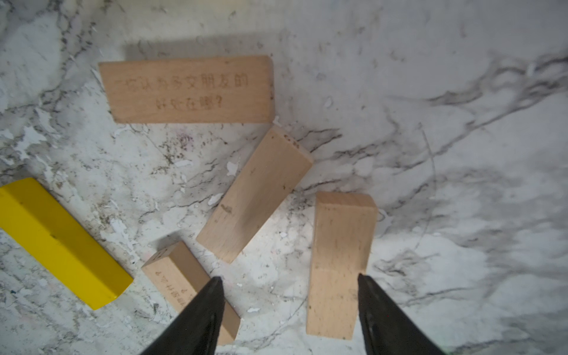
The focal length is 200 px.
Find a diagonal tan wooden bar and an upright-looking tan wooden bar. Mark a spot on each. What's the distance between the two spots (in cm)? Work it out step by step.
Diagonal tan wooden bar: pixel (254, 196), depth: about 9.9 cm
Upright-looking tan wooden bar: pixel (340, 261), depth: about 10.7 cm
Offset across the image: about 5.6 cm
Depth offset = 10.7 - 9.9 = 0.8 cm
Total distance = sqrt(offset across the image^2 + depth offset^2) = sqrt(5.6^2 + 0.8^2) = 5.7 cm
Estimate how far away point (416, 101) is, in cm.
9.0
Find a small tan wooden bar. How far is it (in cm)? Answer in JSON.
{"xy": [187, 286], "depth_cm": 12.6}
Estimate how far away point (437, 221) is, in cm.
10.8
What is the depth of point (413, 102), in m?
0.090
